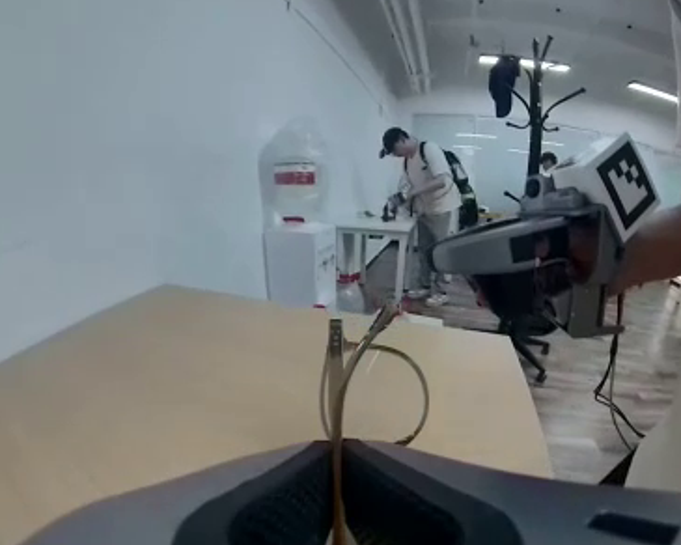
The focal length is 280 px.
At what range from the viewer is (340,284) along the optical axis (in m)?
1.745

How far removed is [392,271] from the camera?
3.568 m

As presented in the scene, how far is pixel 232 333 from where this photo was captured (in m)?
0.547

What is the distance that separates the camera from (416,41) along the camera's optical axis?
2.538 metres

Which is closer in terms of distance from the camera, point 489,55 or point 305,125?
point 305,125

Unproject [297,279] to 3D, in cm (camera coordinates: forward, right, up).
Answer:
(138.0, -21.3, -3.2)

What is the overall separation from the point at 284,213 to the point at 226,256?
1.237 feet

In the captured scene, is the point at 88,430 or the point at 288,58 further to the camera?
the point at 288,58

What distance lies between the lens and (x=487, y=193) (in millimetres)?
4304

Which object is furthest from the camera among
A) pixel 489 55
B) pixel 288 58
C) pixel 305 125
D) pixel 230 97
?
pixel 489 55

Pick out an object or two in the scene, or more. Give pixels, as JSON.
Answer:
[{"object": "thin gold glasses", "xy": [338, 376]}]

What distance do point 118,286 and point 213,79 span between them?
83.9 centimetres

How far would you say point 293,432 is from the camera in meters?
0.317

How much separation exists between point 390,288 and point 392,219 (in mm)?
914

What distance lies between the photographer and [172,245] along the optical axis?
862 millimetres

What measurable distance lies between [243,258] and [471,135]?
446.5cm

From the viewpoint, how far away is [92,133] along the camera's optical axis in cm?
55.0

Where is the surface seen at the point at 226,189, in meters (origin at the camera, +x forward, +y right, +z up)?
(1.093, -0.466, 0.349)
